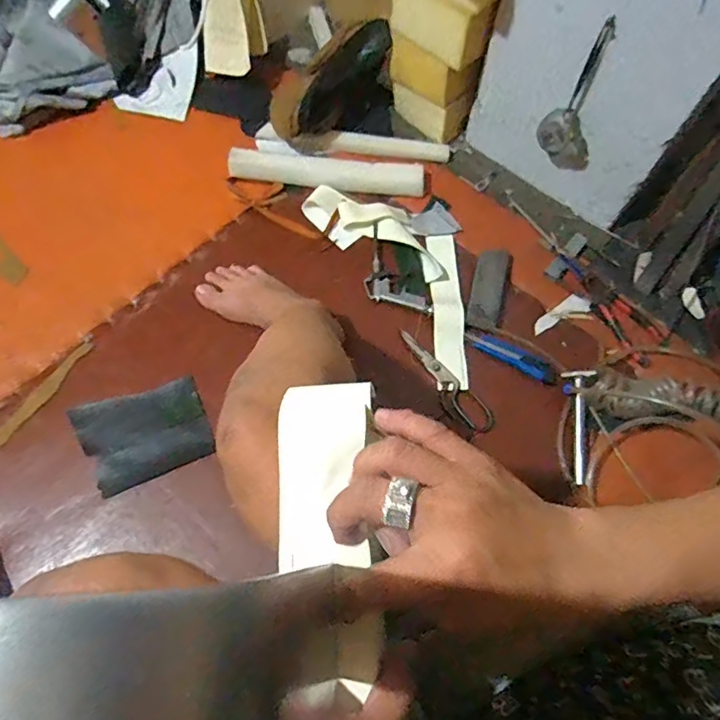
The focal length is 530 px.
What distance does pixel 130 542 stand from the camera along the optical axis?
2.300 ft

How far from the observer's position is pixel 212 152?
1024 mm

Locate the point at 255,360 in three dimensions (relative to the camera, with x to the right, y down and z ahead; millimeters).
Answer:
(-92, 2, 476)

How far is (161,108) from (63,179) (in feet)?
0.761

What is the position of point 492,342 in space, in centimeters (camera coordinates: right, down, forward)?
(21.2, -2.5, 83.9)

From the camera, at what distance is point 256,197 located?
96.0 centimetres

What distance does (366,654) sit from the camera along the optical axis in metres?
0.286

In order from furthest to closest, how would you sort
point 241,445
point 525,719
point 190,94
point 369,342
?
point 190,94 → point 369,342 → point 241,445 → point 525,719

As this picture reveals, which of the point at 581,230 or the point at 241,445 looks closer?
the point at 241,445

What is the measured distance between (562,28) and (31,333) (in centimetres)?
91.2

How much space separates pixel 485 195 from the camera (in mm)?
991

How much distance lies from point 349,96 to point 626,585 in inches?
37.51

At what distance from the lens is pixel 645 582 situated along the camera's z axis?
27.4 centimetres

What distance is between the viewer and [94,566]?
1.119 feet

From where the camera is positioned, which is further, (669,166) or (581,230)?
(581,230)

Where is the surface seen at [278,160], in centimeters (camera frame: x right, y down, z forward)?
(-14.0, -34.5, 96.4)

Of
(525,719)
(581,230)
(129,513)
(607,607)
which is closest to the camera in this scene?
(607,607)

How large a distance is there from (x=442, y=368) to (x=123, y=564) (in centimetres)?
57.1

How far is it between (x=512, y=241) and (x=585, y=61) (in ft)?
0.912

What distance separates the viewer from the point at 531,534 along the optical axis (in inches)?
10.48

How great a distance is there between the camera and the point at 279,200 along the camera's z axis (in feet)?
3.159

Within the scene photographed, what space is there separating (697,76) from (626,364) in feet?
1.344

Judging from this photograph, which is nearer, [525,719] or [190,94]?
[525,719]
